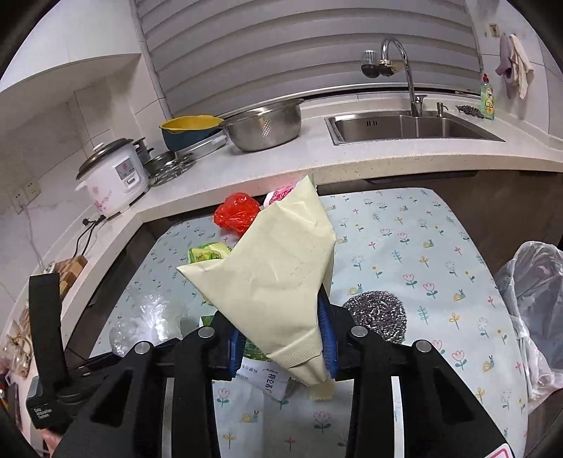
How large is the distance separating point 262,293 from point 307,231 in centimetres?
4.2

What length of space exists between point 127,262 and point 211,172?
0.349 metres

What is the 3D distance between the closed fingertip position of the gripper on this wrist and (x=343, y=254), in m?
0.197

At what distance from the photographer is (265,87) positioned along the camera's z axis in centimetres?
80.7

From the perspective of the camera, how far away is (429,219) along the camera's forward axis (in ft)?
1.003

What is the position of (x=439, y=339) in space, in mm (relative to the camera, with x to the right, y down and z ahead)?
(165, 108, 168)

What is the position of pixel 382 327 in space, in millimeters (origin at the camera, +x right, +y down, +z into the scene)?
(91, 83, 174)

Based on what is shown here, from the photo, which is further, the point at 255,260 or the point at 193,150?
the point at 193,150

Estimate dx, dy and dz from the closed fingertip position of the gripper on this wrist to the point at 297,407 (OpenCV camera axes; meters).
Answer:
(0.013, 0.129, 0.035)

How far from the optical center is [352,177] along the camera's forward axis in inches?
16.12

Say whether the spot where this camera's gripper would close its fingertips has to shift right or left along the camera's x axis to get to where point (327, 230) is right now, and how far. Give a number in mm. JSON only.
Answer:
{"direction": "right", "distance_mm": 24}

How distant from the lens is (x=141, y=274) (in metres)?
0.421

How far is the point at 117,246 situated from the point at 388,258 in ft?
1.980

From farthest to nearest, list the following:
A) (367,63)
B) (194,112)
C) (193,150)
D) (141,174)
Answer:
(194,112) > (193,150) > (141,174) > (367,63)

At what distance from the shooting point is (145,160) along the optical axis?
81.5 cm

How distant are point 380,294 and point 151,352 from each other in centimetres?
20.9

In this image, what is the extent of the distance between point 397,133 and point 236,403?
97.5 cm

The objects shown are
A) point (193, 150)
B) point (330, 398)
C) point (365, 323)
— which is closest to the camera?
point (330, 398)

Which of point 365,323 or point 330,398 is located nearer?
point 330,398

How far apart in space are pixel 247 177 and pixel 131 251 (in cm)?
38.8

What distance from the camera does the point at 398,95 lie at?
0.714 m

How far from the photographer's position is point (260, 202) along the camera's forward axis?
1.533 ft

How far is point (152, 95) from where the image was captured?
79.2 centimetres

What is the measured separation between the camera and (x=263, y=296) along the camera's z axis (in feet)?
0.304

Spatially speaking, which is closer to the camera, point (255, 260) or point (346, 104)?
point (255, 260)

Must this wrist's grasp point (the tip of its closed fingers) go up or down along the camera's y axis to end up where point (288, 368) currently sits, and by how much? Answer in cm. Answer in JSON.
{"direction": "down", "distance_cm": 2.6}

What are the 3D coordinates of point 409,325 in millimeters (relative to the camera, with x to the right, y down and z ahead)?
(137, 96, 195)
